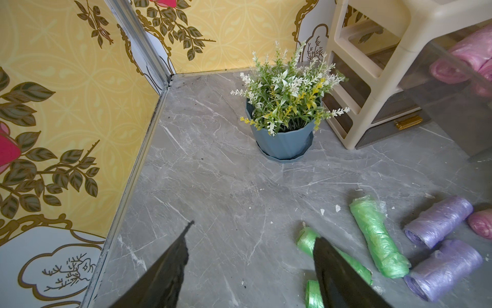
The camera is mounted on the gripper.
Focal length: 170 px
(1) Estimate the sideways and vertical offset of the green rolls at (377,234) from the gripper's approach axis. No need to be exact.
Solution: Right by 21 centimeters / down by 15 centimeters
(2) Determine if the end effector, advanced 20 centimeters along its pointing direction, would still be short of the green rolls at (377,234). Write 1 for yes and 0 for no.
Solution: 0
